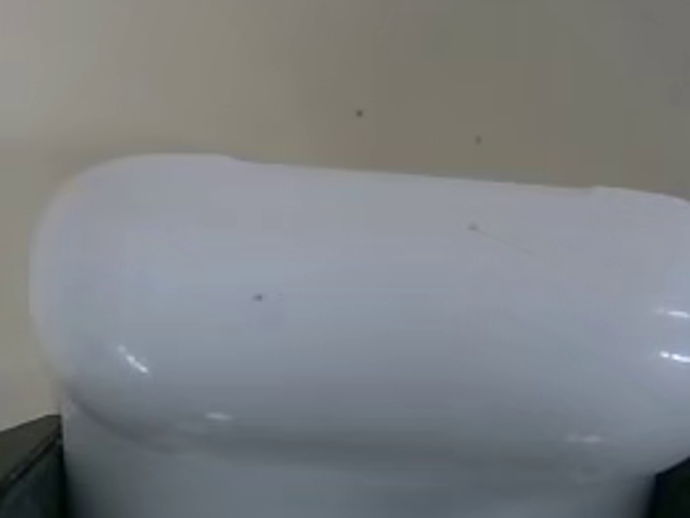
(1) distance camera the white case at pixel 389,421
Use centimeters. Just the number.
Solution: 7.6
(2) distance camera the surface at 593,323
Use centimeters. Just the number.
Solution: 7.5
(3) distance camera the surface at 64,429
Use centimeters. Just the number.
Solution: 8.6
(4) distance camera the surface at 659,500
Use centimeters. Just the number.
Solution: 8.9
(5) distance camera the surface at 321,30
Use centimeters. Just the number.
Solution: 10.6
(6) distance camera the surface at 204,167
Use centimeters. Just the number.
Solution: 8.2
